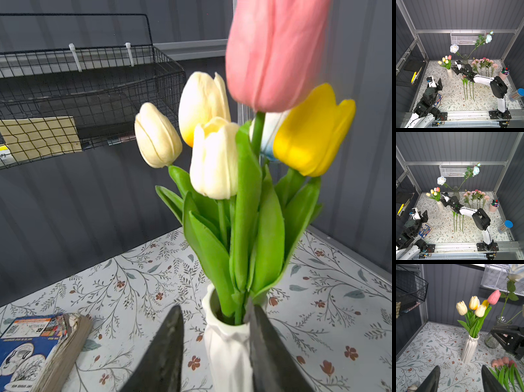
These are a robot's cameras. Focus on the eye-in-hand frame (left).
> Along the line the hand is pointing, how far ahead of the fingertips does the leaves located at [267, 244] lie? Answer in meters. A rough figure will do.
~0.04 meters
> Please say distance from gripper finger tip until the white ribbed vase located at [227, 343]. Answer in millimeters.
~90 millimeters
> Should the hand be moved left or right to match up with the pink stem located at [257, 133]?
right
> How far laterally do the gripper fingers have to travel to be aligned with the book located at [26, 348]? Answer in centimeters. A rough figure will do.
left 27 centimeters
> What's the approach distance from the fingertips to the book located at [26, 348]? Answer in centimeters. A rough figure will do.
~12 centimeters
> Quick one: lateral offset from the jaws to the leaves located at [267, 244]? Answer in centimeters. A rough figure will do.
right 3 centimeters
